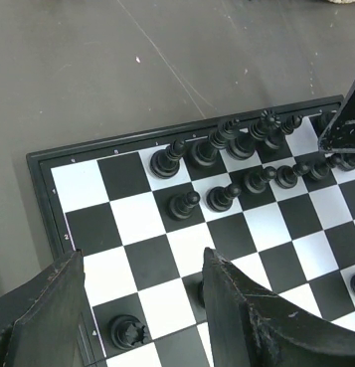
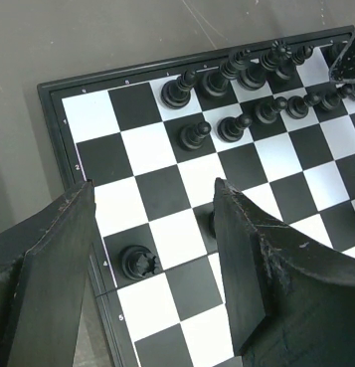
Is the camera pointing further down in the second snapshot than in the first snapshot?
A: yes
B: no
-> A
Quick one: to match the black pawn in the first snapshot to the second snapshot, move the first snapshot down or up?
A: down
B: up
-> B
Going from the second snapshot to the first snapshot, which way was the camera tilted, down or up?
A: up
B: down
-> A
